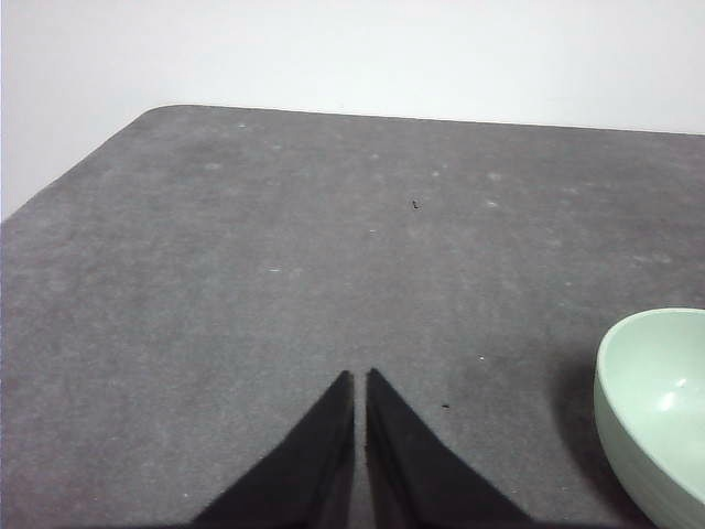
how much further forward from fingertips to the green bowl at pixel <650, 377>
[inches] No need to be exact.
5 inches in the pointing direction.
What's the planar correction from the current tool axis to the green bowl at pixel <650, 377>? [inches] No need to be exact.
Move the gripper 6 inches to the right and 3 inches down.
